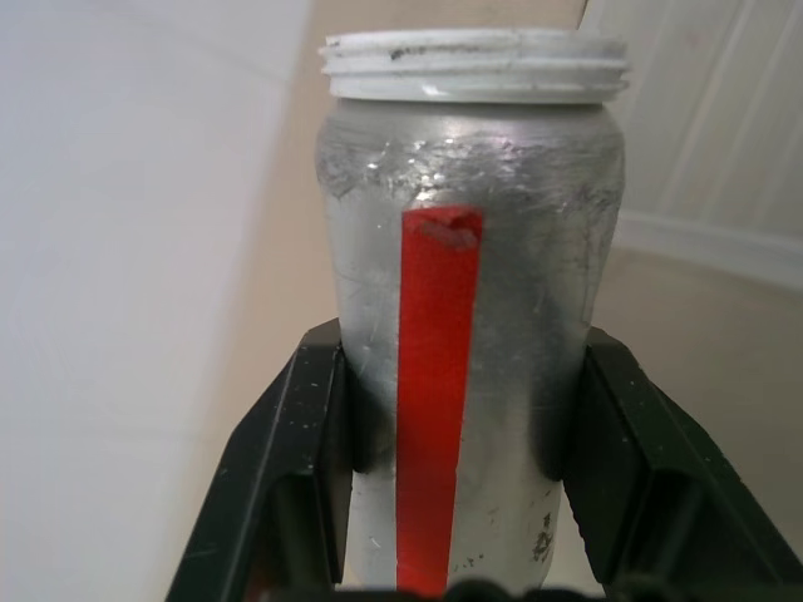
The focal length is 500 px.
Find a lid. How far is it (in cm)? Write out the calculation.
Position in the image: (433, 65)
Endpoints: (325, 66), (627, 66)
Span in pixels = 627 − 325 = 302 px
Real span ≈ 3.8 cm
Depth = focal length × real span / span in pixels = 500 × 3.8 / 302 = 6.3 cm
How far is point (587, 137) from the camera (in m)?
0.061
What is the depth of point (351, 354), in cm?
7.4
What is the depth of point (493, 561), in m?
0.083
